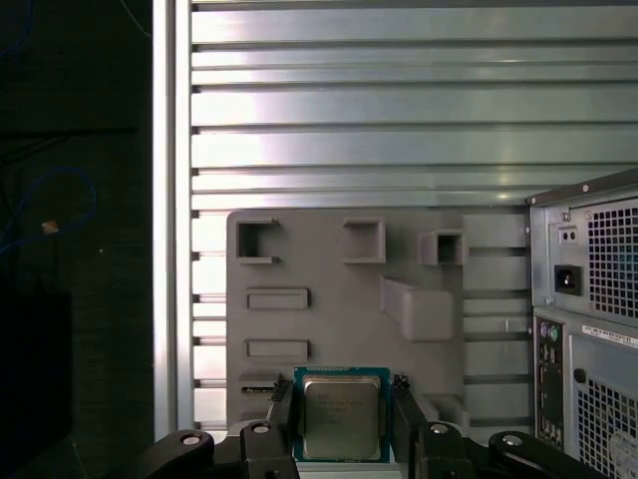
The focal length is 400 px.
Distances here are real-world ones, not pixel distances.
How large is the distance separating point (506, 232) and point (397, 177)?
0.380 feet

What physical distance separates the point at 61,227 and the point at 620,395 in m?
1.40

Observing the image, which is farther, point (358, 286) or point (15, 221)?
point (15, 221)

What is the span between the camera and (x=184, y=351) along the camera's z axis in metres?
0.37

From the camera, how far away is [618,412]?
0.844ft

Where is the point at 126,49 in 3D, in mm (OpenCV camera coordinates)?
(-612, -617, 1235)

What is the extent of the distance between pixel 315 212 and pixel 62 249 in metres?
1.17

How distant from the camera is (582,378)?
288mm

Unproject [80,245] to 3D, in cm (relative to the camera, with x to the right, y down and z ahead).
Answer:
(-74.6, 0.5, 122.0)

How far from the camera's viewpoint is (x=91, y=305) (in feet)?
3.98

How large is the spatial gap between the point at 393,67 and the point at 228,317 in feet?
0.93

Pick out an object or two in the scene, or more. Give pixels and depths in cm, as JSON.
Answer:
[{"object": "cpu", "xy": [340, 424], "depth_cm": 14.9}, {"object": "grey moulded tray", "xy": [328, 299], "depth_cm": 36.3}]

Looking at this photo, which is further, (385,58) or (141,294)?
(141,294)

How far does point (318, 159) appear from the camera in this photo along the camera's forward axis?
1.225 feet

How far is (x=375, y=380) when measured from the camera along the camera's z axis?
150 millimetres

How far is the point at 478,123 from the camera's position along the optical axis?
374mm

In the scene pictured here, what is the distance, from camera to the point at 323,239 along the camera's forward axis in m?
0.36

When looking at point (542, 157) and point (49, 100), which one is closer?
point (542, 157)
